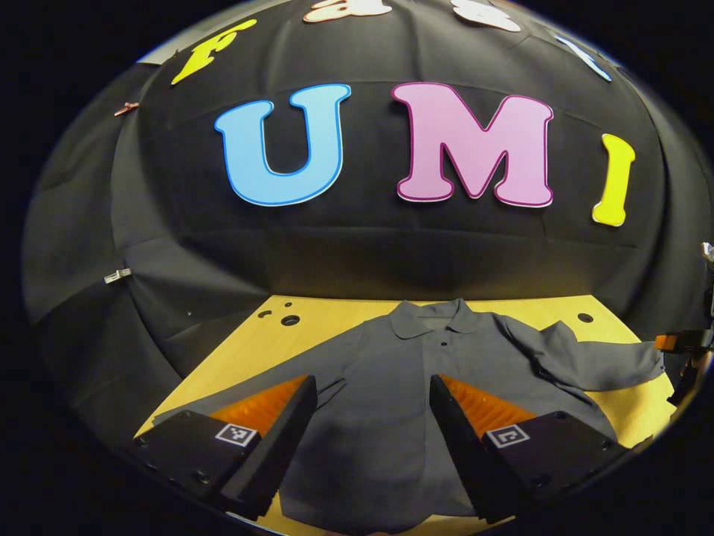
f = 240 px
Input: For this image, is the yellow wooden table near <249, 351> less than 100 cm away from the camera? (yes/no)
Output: yes
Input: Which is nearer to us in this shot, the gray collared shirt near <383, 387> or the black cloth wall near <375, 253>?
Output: gray collared shirt
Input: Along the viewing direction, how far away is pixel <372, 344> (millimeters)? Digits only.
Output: 478
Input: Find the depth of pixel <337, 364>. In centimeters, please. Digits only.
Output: 42.7
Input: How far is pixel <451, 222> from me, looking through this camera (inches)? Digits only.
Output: 19.0
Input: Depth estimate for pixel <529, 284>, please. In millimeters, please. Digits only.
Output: 538
